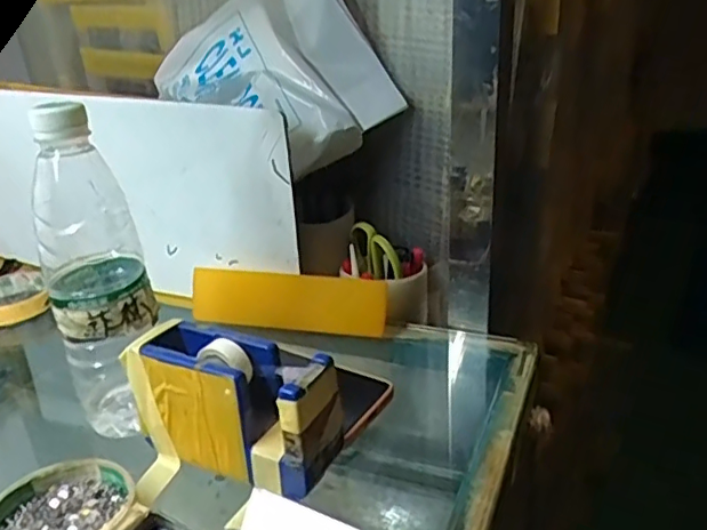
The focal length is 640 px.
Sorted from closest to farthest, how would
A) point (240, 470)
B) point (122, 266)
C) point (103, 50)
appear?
point (240, 470), point (122, 266), point (103, 50)

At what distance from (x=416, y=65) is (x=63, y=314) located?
1.205 feet

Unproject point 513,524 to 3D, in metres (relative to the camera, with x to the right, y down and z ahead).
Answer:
(0.126, 0.205, 0.508)

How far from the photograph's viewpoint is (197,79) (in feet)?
2.12

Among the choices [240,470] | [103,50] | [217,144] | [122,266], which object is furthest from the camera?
[103,50]

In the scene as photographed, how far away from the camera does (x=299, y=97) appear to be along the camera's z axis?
0.58m

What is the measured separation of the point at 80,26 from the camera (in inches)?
31.66

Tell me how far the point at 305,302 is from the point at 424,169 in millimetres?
172

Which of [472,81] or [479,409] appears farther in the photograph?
[479,409]

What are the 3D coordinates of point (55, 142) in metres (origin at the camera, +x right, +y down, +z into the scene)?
(-0.182, -0.075, 0.393)

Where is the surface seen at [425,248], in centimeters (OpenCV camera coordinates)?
(7.3, -1.7, 65.5)

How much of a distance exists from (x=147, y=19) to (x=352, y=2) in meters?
0.28

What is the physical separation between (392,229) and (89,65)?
0.45m

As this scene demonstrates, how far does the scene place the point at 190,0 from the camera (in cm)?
70.9

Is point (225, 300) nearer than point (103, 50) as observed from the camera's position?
Yes

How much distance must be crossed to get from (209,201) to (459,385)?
0.935ft

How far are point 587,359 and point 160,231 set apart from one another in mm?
931

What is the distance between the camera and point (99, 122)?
597mm

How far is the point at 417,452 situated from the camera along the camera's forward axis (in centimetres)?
69.6

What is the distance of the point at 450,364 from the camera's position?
0.58m

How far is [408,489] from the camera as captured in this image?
62.6 centimetres

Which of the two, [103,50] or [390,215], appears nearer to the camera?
[390,215]

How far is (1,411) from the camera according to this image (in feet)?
2.79
